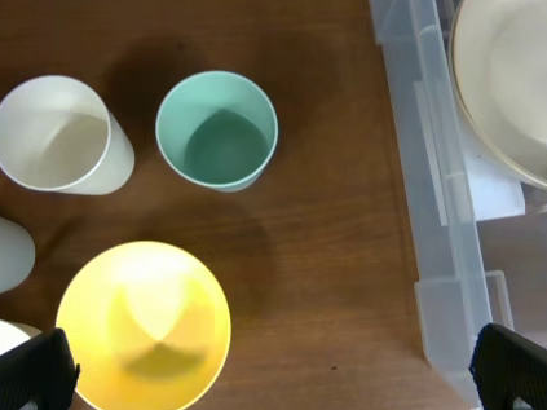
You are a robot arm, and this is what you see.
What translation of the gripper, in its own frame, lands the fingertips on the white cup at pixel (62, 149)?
0.171m left; 0.037m down; 0.245m forward
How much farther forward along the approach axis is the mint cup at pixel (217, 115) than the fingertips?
around 0.260m
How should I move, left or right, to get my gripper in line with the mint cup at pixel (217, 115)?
left
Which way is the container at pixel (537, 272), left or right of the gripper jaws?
right
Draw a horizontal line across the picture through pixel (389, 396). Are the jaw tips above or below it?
above
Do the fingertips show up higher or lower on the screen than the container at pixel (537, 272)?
lower
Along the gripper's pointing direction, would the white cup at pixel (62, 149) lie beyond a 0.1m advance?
yes
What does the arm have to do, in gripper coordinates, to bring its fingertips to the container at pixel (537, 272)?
0.211m right; 0.128m down; 0.209m forward
